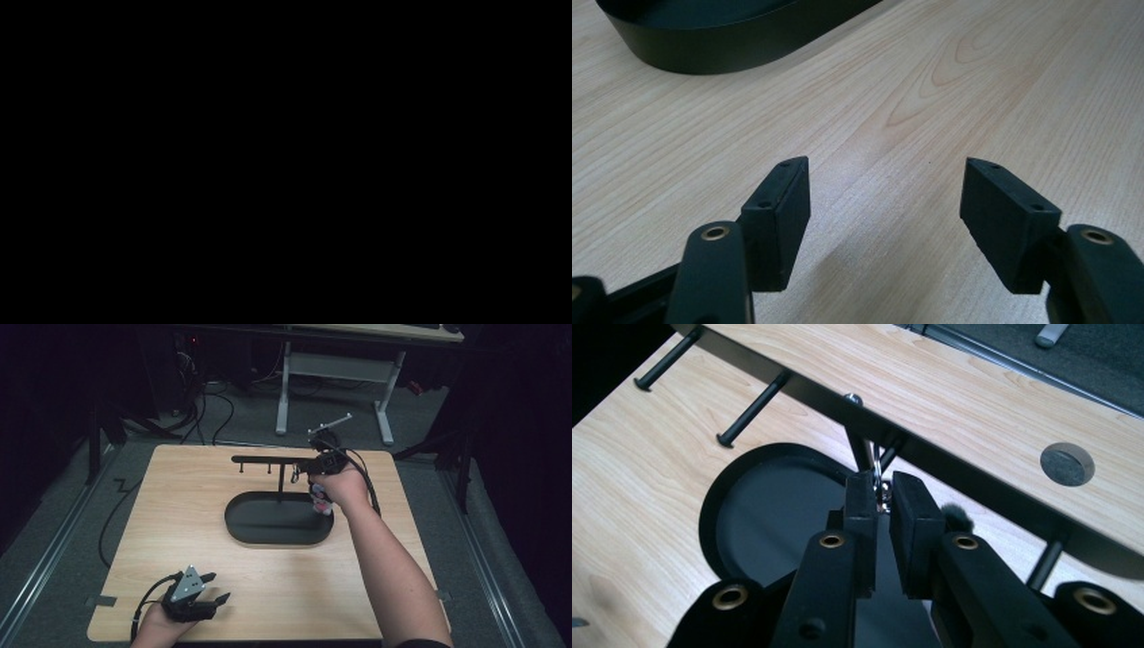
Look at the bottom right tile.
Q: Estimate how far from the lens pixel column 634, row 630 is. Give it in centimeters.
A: About 28.6 centimeters
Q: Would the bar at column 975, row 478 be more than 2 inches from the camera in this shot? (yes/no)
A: Yes
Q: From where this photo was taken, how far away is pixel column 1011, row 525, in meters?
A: About 0.285 meters
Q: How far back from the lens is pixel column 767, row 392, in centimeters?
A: About 13.6 centimeters
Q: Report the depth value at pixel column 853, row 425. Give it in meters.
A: About 0.127 meters
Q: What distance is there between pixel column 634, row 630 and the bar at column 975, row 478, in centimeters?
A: About 35.0 centimeters
